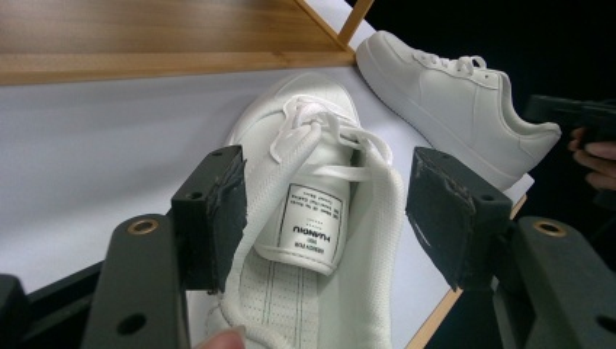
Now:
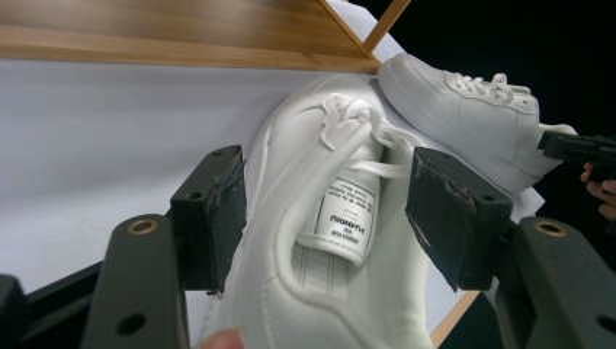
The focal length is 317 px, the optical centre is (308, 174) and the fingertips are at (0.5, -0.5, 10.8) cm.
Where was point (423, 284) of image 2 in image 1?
[387, 295]
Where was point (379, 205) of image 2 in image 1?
[349, 210]
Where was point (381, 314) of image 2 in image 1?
[350, 326]
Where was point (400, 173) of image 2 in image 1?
[364, 176]
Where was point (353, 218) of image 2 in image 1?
[318, 227]
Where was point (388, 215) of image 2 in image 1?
[356, 221]
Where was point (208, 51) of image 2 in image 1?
[180, 60]
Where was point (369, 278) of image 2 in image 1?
[340, 287]
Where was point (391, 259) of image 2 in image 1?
[358, 268]
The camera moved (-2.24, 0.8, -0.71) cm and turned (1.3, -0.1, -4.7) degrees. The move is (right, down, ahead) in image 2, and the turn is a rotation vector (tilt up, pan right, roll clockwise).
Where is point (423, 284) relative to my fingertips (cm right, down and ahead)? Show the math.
Match in image 1: (387, 295)
Lens distortion: small
Without the rotation = (387, 295) rotated by (-1.3, 0.1, 4.7) degrees = (378, 310)
Disparity in x = 378 - 423 = -45 px
Pixels from centre = 378 - 308 = 70 px
Depth = (focal length * move right - pixels from centre * move ahead) / disparity = (317 * (-2.24) - 70 * (-0.71)) / (-45) = (-710.08 - (-49.7)) / (-45) = -660.38 / (-45) = 14.7 cm
Right of the camera = (x - centre x) * depth / focal length = (423 - 308) * 14.7 / 317 = 5.3 cm
Down from the camera = (y - centre y) * depth / focal length = (284 - 174) * 14.7 / 317 = 5.1 cm
Offset = (right, down, depth) - fingertips = (5.3, 5.1, 14.7) - (0.5, -0.5, 10.8) = (4.8, 5.6, 3.9) cm
Would closing now pinch that exact spot? no
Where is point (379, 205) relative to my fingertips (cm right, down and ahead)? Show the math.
Match in image 1: (349, 210)
Lens distortion: small
Without the rotation = (349, 210) rotated by (-1.3, 0.1, 4.7) degrees = (346, 221)
Disparity in x = 346 - 379 = -33 px
Pixels from centre = 346 - 308 = 38 px
Depth = (focal length * move right - pixels from centre * move ahead) / disparity = (317 * (-2.24) - 38 * (-0.71)) / (-33) = (-710.08 - (-26.98)) / (-33) = -683.1 / (-33) = 20.7 cm
Right of the camera = (x - centre x) * depth / focal length = (379 - 308) * 20.7 / 317 = 4.6 cm
Down from the camera = (y - centre y) * depth / focal length = (205 - 174) * 20.7 / 317 = 2.0 cm
Offset = (right, down, depth) - fingertips = (4.6, 2.0, 20.7) - (0.5, -0.5, 10.8) = (4.1, 2.5, 9.9) cm
Would closing now pinch that exact spot? no
